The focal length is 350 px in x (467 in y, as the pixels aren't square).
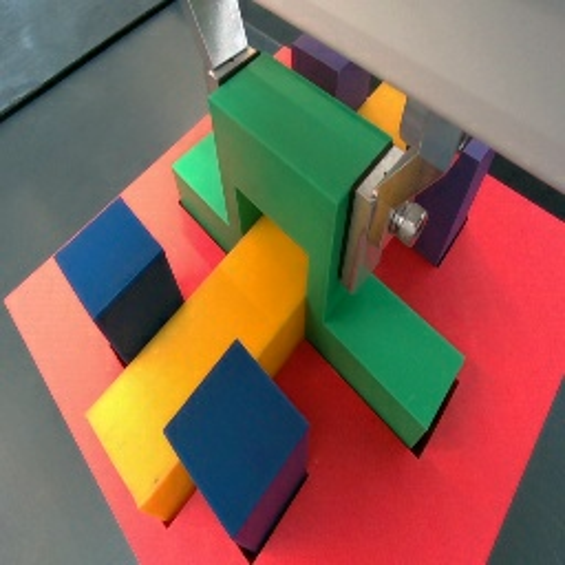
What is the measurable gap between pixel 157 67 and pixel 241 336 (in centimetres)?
30.7

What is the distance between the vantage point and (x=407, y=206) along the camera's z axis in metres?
0.11

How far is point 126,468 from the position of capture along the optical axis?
12.1 centimetres

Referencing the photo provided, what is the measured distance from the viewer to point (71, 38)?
0.36 m

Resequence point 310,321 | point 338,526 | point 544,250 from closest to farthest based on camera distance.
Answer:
point 338,526
point 310,321
point 544,250

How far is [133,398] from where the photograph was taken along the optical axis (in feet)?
0.43

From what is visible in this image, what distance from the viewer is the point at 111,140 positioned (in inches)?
12.44

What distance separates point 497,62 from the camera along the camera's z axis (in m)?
0.06

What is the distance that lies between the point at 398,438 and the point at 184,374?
0.09 m

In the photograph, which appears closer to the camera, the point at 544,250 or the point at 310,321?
the point at 310,321

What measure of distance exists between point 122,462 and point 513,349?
169mm

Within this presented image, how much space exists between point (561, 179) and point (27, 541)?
0.839ft

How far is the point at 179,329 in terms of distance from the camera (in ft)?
0.46

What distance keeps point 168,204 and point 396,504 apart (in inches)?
6.59

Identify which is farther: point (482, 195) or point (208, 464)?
point (482, 195)

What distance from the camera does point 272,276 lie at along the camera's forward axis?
148mm

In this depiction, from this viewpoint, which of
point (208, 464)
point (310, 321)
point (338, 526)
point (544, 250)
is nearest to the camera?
point (208, 464)

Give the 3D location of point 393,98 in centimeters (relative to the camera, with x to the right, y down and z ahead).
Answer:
(6.3, -7.4, 18.4)

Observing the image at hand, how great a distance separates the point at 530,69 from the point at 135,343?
0.14 metres

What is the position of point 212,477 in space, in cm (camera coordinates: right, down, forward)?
(-1.7, 4.0, 9.3)

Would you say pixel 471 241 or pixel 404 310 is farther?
pixel 471 241

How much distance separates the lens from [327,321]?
148mm

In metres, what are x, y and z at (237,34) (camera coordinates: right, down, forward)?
(-0.015, -0.073, 0.135)
